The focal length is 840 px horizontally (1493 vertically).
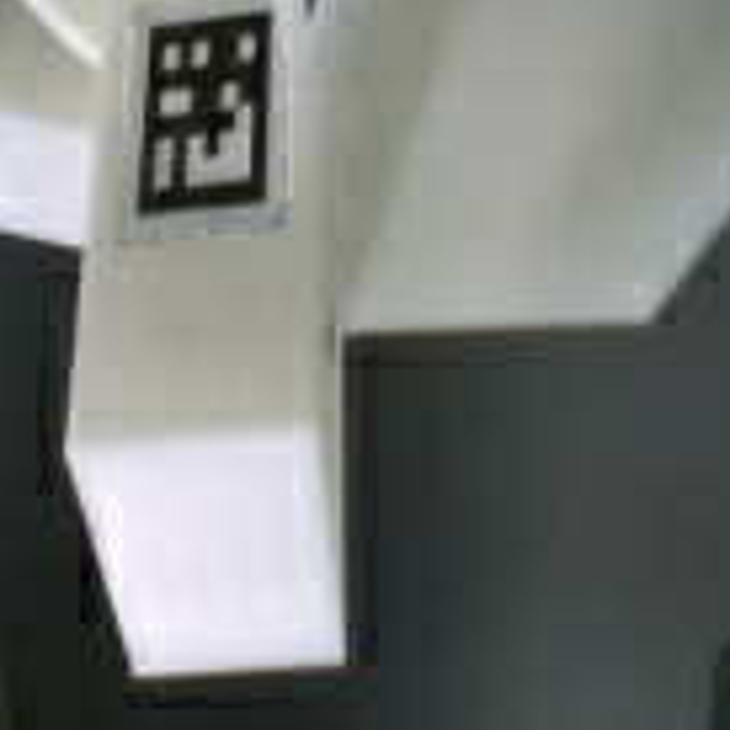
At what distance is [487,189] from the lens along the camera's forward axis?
72mm

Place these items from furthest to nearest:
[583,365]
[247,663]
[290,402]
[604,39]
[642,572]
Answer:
1. [642,572]
2. [583,365]
3. [247,663]
4. [290,402]
5. [604,39]

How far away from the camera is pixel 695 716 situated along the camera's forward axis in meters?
0.347

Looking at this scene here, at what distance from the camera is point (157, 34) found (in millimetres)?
134

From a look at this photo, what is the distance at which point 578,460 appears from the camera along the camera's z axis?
0.275 meters

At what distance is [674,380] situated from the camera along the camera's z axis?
0.850 ft

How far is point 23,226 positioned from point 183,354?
0.080 metres

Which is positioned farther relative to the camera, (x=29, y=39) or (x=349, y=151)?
(x=29, y=39)

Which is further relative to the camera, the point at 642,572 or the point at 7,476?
the point at 642,572

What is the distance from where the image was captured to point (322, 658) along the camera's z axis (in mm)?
138

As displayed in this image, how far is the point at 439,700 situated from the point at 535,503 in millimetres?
78

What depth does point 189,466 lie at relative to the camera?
117 mm

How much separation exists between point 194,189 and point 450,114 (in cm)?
6.9

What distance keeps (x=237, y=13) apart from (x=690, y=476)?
19.8 centimetres

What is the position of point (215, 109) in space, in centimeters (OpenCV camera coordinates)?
(-2.3, -2.3, 13.0)

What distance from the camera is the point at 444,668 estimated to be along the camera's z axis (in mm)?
329

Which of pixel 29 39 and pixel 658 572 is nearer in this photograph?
pixel 29 39

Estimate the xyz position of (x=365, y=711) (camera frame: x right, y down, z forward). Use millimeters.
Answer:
(0, 78, 343)

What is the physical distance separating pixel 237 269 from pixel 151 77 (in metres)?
0.025

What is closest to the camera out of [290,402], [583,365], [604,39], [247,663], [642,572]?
[604,39]

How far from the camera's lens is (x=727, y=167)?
0.077 meters

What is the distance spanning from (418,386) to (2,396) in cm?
12.8

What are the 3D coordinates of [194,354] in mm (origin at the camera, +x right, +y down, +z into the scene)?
(-24, -1, 119)
